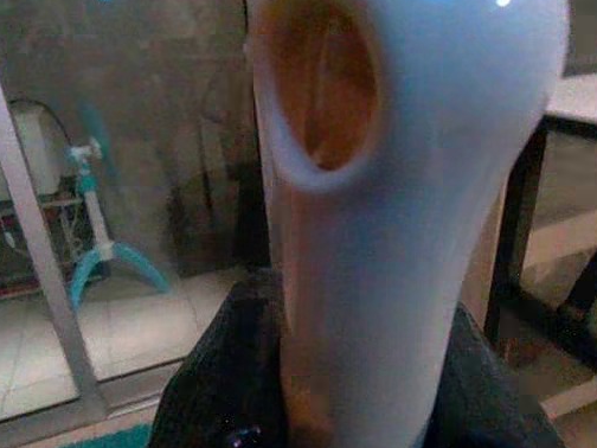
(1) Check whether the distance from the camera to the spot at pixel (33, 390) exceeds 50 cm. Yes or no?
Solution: yes
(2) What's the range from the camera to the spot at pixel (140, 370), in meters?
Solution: 0.945 m
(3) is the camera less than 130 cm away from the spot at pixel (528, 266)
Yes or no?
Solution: yes
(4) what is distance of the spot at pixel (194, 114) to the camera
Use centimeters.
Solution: 89.3 cm
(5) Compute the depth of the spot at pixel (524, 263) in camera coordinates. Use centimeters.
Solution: 52.4 cm
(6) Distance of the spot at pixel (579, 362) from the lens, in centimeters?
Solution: 45.6 cm
